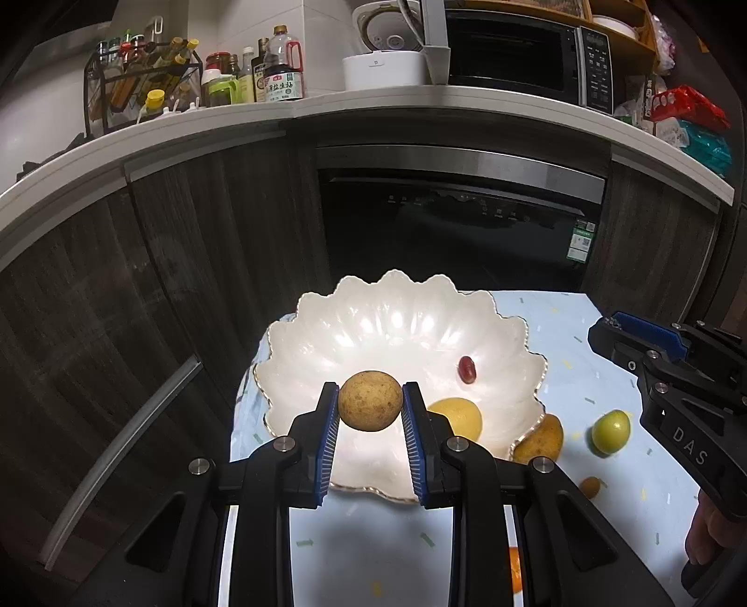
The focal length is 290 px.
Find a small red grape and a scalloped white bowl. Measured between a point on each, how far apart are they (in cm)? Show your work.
Small red grape: pixel (466, 369), depth ≈ 30.4 cm
Scalloped white bowl: pixel (396, 326), depth ≈ 36.8 cm
Difference in the image plane ≈ 8.7 cm
Depth difference = 36.8 - 30.4 = 6.4 cm
Total distance = √(difference in the image plane² + depth difference²) = √(8.7² + 6.4²) = 10.8 cm
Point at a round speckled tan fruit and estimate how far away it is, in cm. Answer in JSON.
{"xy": [369, 399], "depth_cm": 10.6}
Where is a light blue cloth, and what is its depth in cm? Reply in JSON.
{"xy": [550, 317], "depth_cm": 38.7}
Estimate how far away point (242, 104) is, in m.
0.349
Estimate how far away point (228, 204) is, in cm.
42.9
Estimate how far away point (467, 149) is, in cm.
42.3
